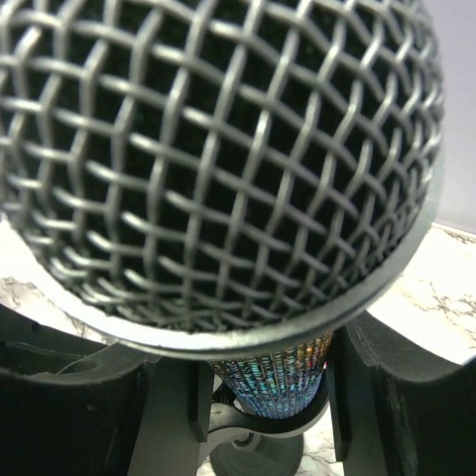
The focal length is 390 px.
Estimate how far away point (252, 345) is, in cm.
6.4
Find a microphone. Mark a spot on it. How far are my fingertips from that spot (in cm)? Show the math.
Where the fingertips would meet: at (272, 291), depth ≈ 14.9 cm
Microphone: at (216, 169), depth ≈ 5.0 cm
Forward = object depth - fingertip depth = 5.0 - 14.9 = -9.9 cm
Right of the fingertips ≈ -0.3 cm
Down from the fingertips ≈ -2.9 cm
Total distance = sqrt(forward^2 + right^2 + down^2) = sqrt((-9.9)^2 + (-0.3)^2 + (-2.9)^2) = 10.3 cm
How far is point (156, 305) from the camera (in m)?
0.058
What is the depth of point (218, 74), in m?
0.046
